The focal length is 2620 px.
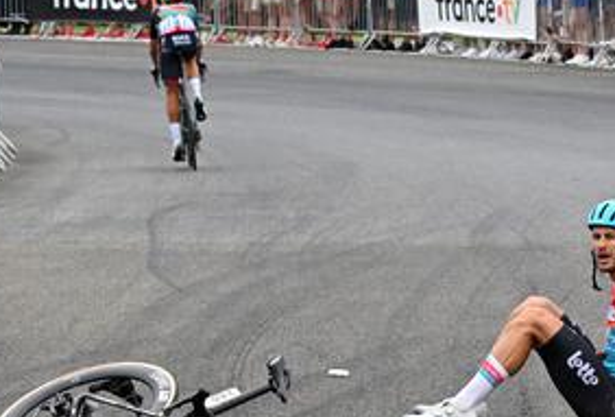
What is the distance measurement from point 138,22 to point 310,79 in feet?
31.1

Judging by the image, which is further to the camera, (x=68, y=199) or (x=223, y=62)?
(x=223, y=62)

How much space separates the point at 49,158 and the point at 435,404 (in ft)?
46.7

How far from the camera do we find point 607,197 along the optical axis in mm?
21486

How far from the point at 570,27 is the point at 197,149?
14.4 m

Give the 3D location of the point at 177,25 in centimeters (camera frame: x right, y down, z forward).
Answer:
(-121, -171, 2451)

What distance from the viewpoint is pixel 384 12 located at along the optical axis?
41.4m

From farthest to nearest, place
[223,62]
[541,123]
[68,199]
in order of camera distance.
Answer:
1. [223,62]
2. [541,123]
3. [68,199]

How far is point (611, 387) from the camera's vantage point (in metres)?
11.4

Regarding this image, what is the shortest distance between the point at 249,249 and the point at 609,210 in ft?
23.3

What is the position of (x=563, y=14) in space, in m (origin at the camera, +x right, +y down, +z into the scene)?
(3.78, -2.86, 38.55)

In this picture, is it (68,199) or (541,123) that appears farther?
(541,123)

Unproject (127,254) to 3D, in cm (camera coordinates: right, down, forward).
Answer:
(-122, 31, 1799)

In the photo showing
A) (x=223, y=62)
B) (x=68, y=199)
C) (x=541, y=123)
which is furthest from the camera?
(x=223, y=62)

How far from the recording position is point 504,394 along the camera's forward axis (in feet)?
41.1

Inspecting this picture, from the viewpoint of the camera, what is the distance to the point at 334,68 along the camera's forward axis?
3742cm

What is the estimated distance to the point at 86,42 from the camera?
43.6 meters

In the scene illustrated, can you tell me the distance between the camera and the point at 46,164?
2497 cm

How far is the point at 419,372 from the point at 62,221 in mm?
7676

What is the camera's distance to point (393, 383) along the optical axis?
41.5 ft

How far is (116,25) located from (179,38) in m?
20.4

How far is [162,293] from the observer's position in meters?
15.9
